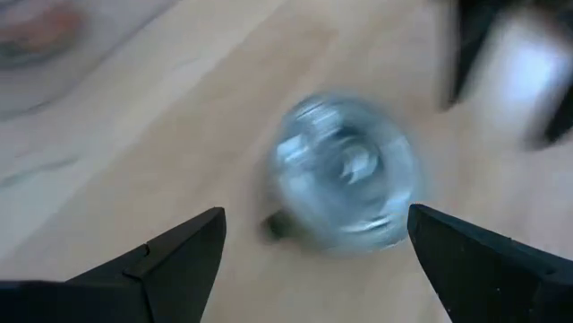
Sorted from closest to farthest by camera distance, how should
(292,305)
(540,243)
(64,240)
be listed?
(64,240)
(292,305)
(540,243)

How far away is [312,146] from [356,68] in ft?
0.395

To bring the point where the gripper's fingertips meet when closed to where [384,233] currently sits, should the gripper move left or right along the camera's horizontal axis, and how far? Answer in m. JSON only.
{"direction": "right", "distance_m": 0.034}

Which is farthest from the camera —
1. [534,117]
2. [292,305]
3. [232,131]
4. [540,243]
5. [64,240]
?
[534,117]

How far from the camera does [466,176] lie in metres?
0.229

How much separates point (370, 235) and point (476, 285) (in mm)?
60

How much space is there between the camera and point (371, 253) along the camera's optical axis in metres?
0.172

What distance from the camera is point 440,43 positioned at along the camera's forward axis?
29.3 centimetres

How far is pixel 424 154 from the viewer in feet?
0.726

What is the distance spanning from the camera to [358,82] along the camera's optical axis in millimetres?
226

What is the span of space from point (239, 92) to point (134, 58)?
0.204 feet

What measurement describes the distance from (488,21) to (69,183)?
0.726ft

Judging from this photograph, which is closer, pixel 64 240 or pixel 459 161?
pixel 64 240

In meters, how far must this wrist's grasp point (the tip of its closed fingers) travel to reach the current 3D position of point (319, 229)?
0.019

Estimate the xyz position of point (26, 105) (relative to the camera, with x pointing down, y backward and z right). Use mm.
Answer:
(-28, -137, -125)

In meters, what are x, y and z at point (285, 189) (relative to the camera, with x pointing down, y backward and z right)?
(0.011, -0.130, -0.002)

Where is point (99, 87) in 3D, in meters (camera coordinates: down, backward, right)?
(-0.041, -0.152, -0.100)

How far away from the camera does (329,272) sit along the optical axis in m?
0.158

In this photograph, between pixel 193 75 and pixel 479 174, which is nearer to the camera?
pixel 193 75

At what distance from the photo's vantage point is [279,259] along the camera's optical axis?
152 mm

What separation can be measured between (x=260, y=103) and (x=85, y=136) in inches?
3.80

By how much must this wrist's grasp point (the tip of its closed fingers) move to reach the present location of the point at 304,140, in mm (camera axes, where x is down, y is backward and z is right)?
(-31, -33, -2)

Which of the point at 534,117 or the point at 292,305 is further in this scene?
the point at 534,117

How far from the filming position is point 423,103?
0.804 feet

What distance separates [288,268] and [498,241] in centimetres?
10.1

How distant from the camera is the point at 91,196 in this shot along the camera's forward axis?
0.132 meters

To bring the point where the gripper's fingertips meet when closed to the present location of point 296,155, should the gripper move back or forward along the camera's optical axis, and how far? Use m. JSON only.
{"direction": "forward", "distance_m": 0.028}
